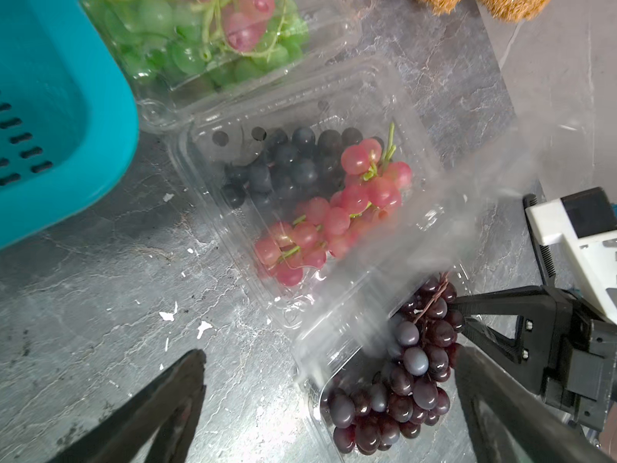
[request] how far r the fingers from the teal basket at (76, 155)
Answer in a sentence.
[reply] It measures 11 cm.
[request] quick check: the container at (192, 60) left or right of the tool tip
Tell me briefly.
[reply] From what I can see, left.
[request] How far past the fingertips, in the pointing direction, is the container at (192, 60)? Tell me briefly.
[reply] Looks like 12 cm.
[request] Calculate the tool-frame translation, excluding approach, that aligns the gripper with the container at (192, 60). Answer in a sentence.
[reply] Move 8 cm left and 10 cm up.
